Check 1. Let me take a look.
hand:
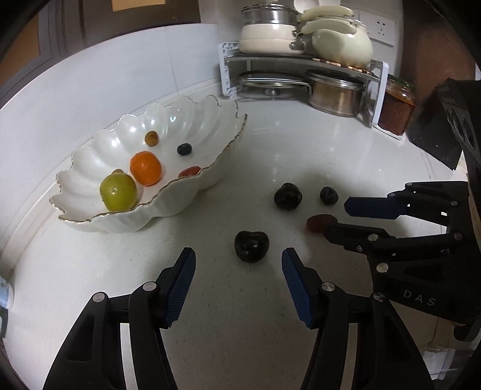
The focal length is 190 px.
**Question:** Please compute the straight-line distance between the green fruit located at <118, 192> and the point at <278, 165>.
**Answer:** It comes to 0.202 m.

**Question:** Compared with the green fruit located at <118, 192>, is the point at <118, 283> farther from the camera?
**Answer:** No

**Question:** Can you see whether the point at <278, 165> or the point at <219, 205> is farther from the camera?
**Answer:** The point at <278, 165>, I'd say.

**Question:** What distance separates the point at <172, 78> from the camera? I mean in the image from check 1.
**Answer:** 0.351 m or so.

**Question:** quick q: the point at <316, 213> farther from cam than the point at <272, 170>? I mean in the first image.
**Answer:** No

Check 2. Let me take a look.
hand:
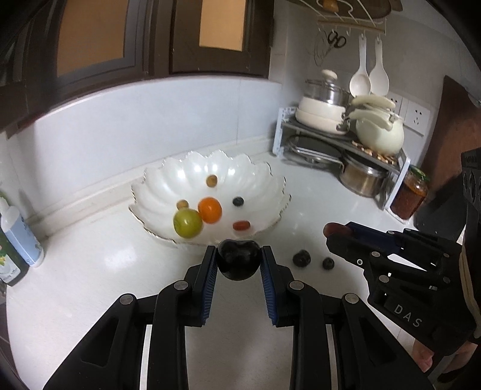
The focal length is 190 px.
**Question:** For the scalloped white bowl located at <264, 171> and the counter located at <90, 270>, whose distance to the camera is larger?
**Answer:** The farther one is the scalloped white bowl.

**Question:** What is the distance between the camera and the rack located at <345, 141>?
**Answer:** Estimated at 0.428 m.

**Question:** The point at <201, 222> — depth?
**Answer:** That's 0.291 m.

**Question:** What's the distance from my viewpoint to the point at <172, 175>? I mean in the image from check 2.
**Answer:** Roughly 0.387 m from the viewpoint.

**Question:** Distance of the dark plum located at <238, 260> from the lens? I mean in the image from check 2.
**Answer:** Around 0.105 m.

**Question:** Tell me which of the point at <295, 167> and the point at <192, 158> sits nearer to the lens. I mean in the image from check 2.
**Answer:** The point at <192, 158> sits closer.

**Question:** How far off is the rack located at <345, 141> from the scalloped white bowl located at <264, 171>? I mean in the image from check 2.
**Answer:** They're about 0.266 m apart.

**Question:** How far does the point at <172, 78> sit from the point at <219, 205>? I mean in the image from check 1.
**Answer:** They're about 0.366 m apart.

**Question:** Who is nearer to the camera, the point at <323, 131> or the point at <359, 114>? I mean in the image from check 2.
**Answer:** the point at <359, 114>

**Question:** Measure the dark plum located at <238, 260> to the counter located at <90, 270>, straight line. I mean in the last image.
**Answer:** Straight line: 0.289 m.

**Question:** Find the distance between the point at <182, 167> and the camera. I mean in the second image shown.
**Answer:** Maybe 0.404 m.

